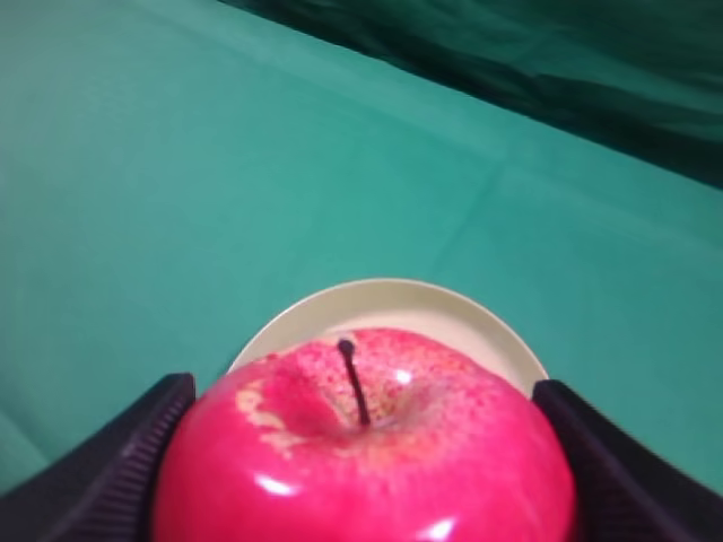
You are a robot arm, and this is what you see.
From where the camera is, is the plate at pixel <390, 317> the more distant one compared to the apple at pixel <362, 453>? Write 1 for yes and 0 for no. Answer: 1
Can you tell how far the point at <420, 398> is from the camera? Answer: Roughly 0.105 meters from the viewpoint.
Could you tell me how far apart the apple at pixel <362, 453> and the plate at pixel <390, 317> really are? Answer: Close to 0.228 meters.
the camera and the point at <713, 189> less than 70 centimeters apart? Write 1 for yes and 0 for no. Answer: 1
